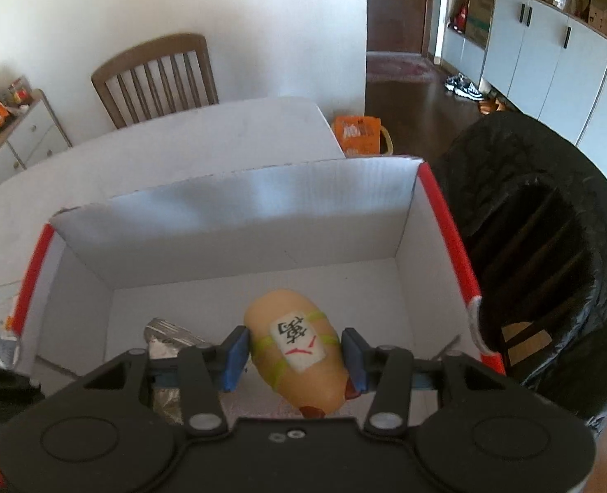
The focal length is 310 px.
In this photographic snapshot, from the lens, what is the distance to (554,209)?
35.5 cm

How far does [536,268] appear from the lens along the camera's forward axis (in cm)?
41.0

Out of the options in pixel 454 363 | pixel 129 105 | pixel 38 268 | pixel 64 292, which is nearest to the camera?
pixel 454 363

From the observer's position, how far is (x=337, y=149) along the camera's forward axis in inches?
13.92

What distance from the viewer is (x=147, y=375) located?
2.87 inches

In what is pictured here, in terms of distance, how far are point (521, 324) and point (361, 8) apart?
1.050 metres

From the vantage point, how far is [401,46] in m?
2.293

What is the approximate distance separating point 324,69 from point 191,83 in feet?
1.588

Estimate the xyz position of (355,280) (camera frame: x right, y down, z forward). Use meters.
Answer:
(0.042, 0.028, 0.246)

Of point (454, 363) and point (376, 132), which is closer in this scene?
point (454, 363)

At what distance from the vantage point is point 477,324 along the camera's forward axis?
0.406 feet

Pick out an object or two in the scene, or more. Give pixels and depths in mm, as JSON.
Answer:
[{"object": "peach toy", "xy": [296, 351], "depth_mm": 125}]

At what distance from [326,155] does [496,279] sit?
417mm

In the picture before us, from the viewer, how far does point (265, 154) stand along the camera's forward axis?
14.03 inches

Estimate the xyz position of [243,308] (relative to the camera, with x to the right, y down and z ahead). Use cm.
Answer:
(-4.8, 4.9, 23.9)

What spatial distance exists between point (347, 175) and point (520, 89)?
2.066m

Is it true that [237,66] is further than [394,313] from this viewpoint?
Yes

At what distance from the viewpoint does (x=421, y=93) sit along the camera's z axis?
6.262 feet
